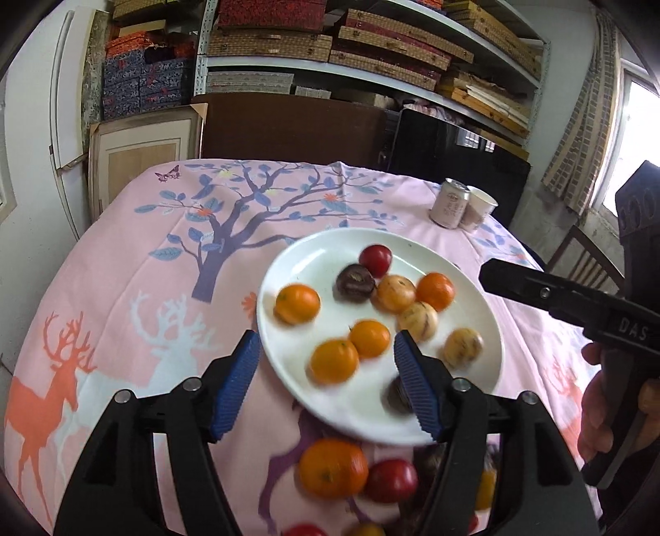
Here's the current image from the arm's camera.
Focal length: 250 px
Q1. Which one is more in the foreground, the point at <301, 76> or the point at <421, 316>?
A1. the point at <421, 316>

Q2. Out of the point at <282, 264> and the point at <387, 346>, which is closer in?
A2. the point at <387, 346>

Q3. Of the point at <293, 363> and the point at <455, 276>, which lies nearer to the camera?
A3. the point at <293, 363>

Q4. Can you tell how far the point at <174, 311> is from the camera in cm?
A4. 21.5 cm

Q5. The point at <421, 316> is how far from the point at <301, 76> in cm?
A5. 122.2 cm

